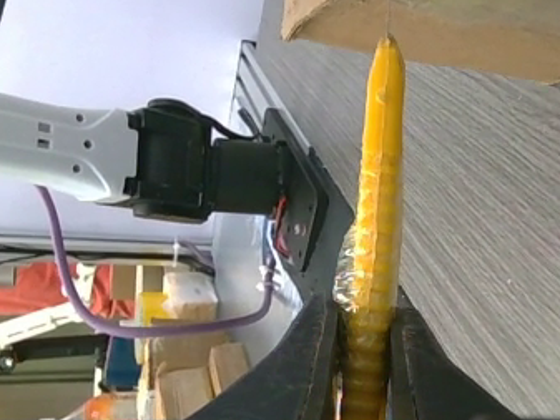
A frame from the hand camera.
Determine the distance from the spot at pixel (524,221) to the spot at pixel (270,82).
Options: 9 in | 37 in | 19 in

19 in

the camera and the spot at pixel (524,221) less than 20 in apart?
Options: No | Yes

Yes

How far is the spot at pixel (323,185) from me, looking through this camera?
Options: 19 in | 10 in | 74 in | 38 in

19 in

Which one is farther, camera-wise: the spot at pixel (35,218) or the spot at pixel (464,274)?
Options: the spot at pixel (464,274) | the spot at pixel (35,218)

the spot at pixel (35,218)

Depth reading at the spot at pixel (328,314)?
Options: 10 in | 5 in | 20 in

5 in

